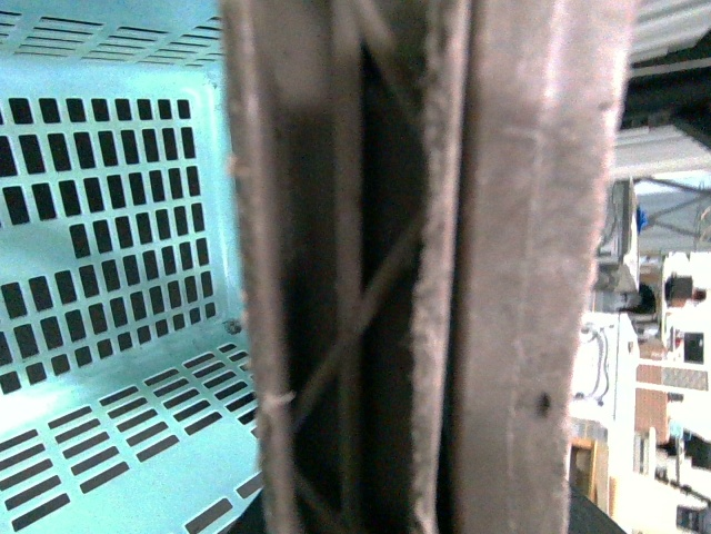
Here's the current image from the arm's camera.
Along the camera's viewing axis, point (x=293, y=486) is 6.0 cm out.
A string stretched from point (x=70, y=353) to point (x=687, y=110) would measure 76.9 cm.
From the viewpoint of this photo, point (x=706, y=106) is 59.4 cm away.
